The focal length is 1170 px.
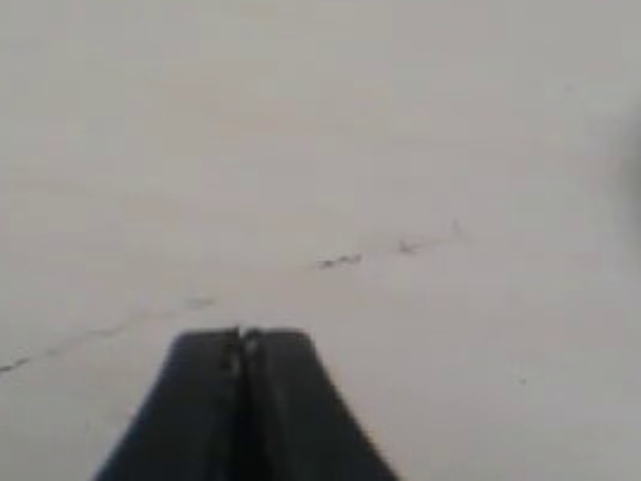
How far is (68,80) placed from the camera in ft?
1.452

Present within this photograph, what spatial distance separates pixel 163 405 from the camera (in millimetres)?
99

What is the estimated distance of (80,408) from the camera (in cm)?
33.1

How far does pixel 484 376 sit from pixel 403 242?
2.32 inches

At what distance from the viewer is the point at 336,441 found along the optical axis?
95mm

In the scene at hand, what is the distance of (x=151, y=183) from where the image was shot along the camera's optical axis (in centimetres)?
40.5

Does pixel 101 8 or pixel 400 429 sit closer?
pixel 400 429

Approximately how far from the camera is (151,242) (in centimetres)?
38.3

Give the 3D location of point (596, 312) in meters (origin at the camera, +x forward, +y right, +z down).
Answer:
(0.389, 0.087, 0.022)

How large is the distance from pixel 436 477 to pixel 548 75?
0.215 meters

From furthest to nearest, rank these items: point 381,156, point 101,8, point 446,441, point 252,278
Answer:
point 101,8, point 381,156, point 252,278, point 446,441

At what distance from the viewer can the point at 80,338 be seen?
1.143ft

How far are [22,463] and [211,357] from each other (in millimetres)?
222

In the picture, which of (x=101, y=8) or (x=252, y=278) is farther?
(x=101, y=8)

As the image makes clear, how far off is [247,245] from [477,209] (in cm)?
8.5

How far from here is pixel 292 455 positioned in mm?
93

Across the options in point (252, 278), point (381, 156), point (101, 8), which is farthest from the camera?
point (101, 8)

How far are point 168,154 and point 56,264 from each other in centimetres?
6.8

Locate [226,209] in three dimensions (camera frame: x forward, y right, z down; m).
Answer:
(0.400, -0.032, -0.010)

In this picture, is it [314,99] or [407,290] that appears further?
[314,99]

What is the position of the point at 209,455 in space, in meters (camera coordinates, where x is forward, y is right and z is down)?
(0.092, -0.009, 0.016)

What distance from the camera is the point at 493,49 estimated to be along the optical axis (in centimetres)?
50.1

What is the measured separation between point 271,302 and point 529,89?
169 mm
